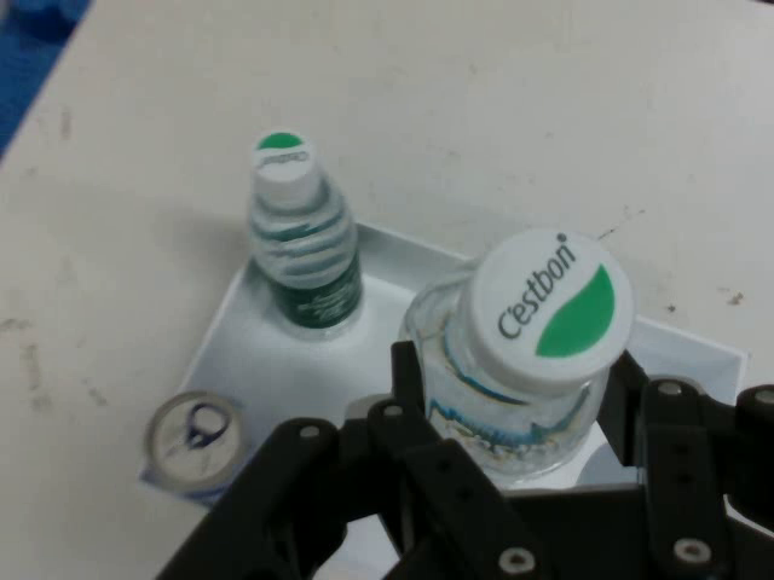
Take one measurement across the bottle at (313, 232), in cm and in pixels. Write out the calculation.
Physical size ≈ 5.8 cm
Edge pixels: (250, 239), (356, 228)
Size in the image = √((356 - 250)² + (239 - 228)²) = 107 px
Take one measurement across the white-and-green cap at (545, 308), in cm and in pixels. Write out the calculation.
Physical size ≈ 3.2 cm
Edge pixels: (501, 243), (591, 377)
Size in the image = √((591 - 501)² + (377 - 243)²) = 161 px
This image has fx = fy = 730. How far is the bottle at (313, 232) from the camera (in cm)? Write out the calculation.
Distance from the camera = focal length · physical size / size in the image = 730 · 5.8 / 107 = 39.6 cm
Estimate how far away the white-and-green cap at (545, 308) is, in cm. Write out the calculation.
Distance from the camera = focal length · physical size / size in the image = 730 · 3.2 / 161 = 14.5 cm
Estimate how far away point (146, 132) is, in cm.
57.2
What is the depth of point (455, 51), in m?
0.61
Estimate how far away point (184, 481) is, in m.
0.34
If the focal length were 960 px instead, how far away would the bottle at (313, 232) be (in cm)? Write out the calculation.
Distance from the camera = focal length · physical size / size in the image = 960 · 5.8 / 107 = 52.0 cm
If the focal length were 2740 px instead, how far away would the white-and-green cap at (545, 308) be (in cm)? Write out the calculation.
Distance from the camera = focal length · physical size / size in the image = 2740 · 3.2 / 161 = 54.5 cm
